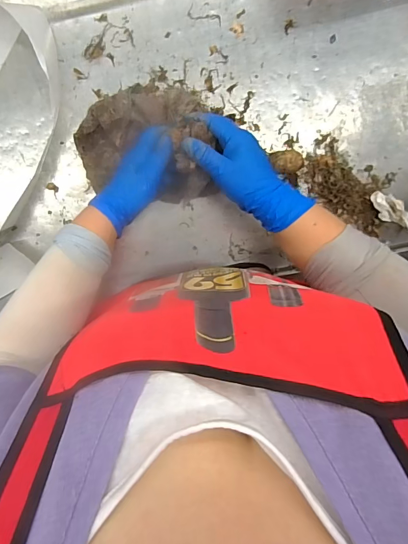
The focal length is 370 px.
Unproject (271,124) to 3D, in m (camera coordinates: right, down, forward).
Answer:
(0.086, -0.203, 0.506)

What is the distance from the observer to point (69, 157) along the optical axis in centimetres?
47.5

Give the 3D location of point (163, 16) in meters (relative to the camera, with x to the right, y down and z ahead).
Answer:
(-0.053, -0.331, 0.447)

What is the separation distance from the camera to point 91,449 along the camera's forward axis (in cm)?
19.5

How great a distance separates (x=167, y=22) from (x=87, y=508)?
1.676ft

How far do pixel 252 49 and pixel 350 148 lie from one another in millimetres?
188

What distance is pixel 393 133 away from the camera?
0.540m

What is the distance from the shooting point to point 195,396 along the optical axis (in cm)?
22.1

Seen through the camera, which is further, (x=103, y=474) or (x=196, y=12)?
(x=196, y=12)

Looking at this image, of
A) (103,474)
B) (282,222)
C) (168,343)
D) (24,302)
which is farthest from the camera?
(282,222)

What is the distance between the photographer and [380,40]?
1.654 ft

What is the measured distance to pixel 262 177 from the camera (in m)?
0.412

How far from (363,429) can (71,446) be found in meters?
0.150

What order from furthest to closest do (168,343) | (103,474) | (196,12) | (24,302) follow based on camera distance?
(196,12), (24,302), (168,343), (103,474)

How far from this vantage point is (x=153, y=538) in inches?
6.79

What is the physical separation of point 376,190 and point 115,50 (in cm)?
39.7

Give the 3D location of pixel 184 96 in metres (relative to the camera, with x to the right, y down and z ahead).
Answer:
(-0.026, -0.218, 0.438)

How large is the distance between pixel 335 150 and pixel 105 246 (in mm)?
344

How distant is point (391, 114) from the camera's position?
0.532m

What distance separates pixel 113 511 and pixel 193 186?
13.50 inches

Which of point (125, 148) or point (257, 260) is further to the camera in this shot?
point (257, 260)

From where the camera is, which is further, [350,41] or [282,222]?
[350,41]

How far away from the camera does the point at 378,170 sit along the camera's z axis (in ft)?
1.812
